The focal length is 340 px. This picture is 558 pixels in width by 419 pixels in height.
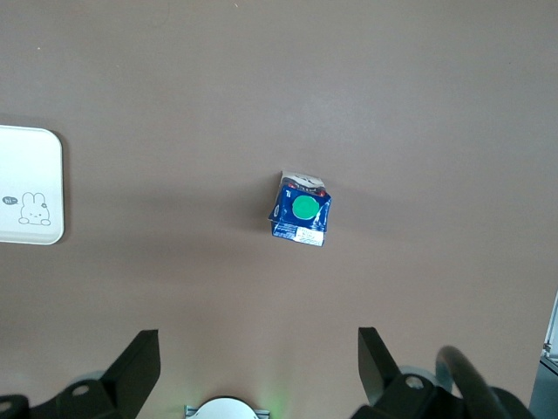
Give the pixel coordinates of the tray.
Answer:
(25, 186)

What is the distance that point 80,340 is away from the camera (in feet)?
2.266

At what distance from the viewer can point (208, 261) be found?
667 mm

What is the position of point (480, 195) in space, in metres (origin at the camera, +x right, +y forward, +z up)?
(0.391, 0.657, 0.031)

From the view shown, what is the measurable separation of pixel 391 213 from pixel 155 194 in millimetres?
455

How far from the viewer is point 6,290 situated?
66.7 cm

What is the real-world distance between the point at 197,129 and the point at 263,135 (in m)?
0.123

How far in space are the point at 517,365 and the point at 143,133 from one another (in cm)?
91.1

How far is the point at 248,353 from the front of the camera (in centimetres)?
70.5

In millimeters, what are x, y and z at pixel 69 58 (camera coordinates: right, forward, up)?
(-377, 594, 270)

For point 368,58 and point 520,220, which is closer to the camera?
point 368,58

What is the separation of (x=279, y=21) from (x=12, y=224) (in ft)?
2.052

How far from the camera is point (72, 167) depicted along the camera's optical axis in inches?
24.68

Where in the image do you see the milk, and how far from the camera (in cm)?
(302, 209), 46.0 cm

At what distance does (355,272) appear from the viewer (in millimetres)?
679

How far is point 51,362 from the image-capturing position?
0.698 metres

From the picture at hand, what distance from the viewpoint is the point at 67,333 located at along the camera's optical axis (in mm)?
687

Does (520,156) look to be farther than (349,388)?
No

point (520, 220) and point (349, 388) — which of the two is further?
point (349, 388)
